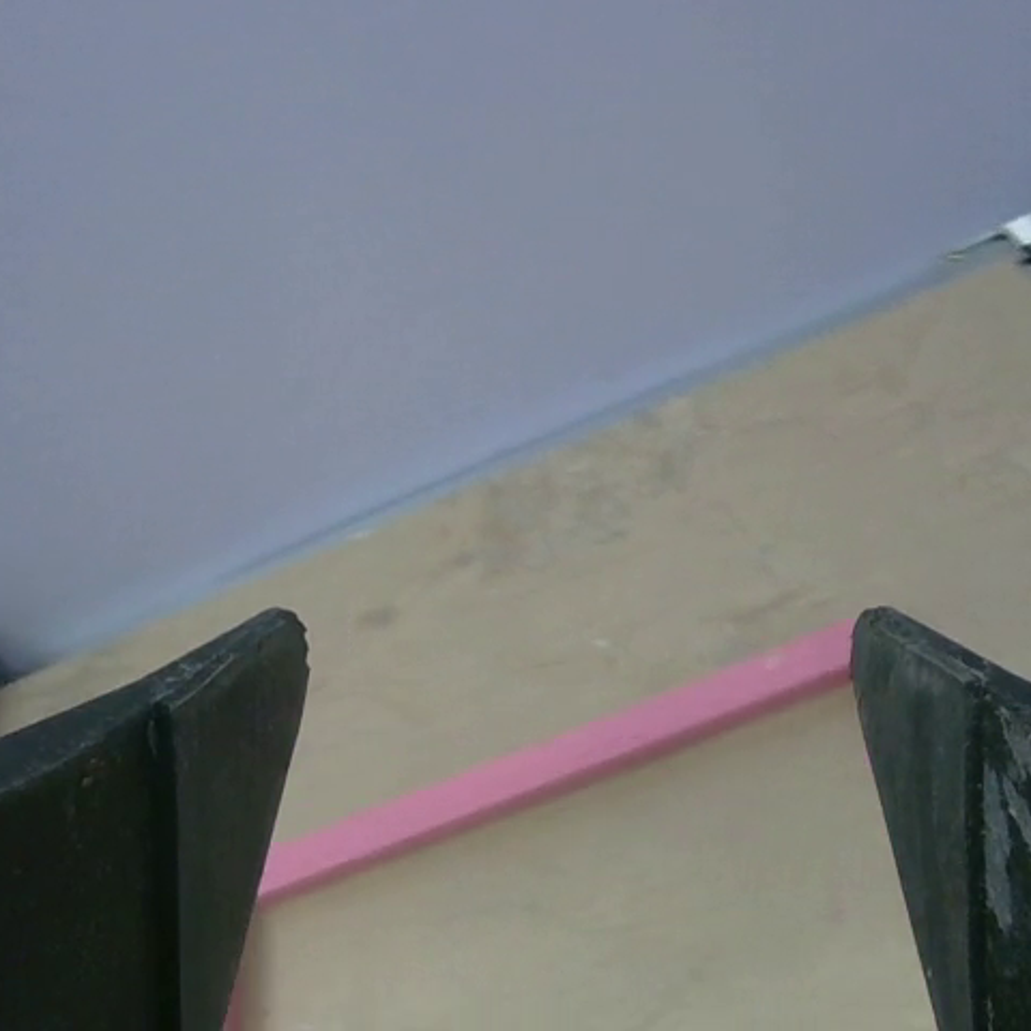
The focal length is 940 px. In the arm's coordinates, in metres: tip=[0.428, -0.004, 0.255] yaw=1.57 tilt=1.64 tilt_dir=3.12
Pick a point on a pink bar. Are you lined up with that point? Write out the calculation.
Pink bar: pixel (789, 675)
Where the gripper would land if lowered straight down: (827, 1029)
Error right in the image ~ 0.009 m, ignoring height (the point only appears left of the landing spot because of the viewpoint)
Error up in the image ~ 0.136 m
Image right, in the arm's axes = (cos(yaw), sin(yaw)) = (cos(1.57), sin(1.57)) = (0.001, 1.000)
Image up, in the arm's axes = (-sin(yaw), cos(yaw)) = (-1.000, 0.001)
Move = error right * image right + error up * image up = 0.009 * (0.001, 1.000) + 0.136 * (-1.000, 0.001) = (-0.136, 0.009) m
New position = tip + move = (0.428, -0.004) + (-0.136, 0.009) = (0.292, 0.005) m
Length of the move = sqrt((-0.136)**2 + 0.009**2) = 0.136 m
Lined up (within 0.02 m)? 0.136 >= 0.02, so no
